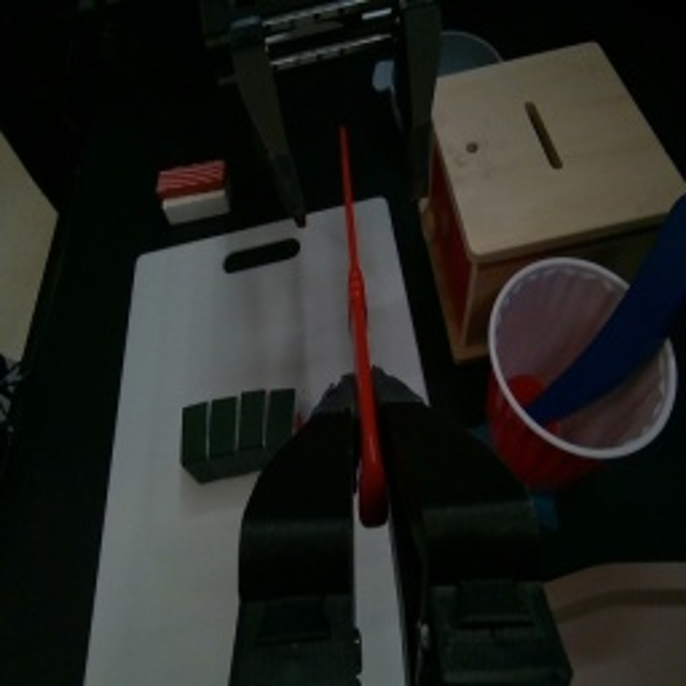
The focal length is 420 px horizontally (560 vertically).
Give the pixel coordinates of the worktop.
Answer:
(95, 204)

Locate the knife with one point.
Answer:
(357, 317)

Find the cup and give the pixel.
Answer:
(537, 322)

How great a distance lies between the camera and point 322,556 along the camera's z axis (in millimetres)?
71

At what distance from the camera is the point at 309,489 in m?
0.081

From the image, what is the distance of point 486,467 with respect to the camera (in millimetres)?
84

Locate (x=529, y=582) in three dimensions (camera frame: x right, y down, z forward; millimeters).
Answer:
(32, 31, 72)

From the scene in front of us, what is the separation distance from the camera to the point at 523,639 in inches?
2.61

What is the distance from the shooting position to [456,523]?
7.2cm

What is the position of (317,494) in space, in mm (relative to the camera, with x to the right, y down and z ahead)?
(-5, 21, 79)

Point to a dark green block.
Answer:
[242,430]

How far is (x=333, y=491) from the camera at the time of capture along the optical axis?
8.0cm

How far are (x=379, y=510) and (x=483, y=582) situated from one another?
0.036 m

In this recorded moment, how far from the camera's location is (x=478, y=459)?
3.42 inches

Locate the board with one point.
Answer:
[231,363]

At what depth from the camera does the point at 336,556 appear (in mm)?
71

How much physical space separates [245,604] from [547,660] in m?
0.049
